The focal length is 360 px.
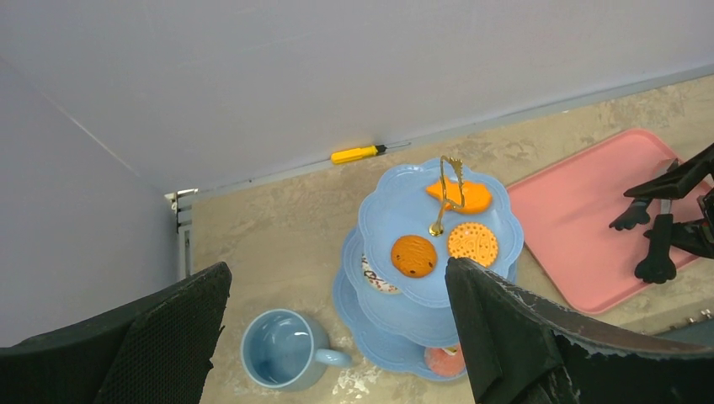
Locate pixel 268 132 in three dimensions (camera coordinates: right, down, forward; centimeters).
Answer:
(-15.2, -11.7, 58.2)

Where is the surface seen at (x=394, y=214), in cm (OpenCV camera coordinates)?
(3.2, 0.9, 36.3)

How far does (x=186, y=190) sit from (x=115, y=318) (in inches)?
24.73

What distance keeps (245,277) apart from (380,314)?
255 mm

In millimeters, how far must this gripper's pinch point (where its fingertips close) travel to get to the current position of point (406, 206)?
227

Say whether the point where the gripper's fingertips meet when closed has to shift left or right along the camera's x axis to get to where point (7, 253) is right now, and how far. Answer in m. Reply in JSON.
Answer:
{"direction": "left", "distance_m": 0.334}

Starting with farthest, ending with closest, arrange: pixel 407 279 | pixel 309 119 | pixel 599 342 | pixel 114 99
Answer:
pixel 309 119
pixel 114 99
pixel 407 279
pixel 599 342

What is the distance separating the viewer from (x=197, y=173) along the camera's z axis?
62.6 centimetres

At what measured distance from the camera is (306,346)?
494mm

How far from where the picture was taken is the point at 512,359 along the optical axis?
9.5cm

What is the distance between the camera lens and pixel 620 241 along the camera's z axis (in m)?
0.538

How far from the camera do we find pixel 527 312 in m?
0.089

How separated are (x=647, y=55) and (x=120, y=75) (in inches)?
32.41

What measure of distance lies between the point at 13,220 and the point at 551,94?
78.6cm

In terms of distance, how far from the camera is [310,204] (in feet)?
2.011

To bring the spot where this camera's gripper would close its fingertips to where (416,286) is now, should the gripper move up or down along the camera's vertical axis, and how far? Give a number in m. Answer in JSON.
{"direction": "down", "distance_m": 0.049}

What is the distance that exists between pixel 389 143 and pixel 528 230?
0.278 m

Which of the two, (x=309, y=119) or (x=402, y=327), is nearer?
(x=402, y=327)

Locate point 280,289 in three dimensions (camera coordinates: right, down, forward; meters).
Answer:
(-0.125, 0.128, 0.553)

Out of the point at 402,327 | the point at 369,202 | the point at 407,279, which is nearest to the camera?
the point at 407,279

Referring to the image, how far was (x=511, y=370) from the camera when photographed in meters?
0.095

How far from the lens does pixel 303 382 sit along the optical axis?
0.445 metres

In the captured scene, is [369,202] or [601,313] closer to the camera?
[369,202]

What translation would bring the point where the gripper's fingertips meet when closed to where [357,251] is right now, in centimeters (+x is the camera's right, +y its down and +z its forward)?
(0.2, 3.0, 29.0)

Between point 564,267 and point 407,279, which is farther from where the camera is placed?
point 564,267

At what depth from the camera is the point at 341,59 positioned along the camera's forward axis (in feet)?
1.620

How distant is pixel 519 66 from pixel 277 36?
1.253 ft
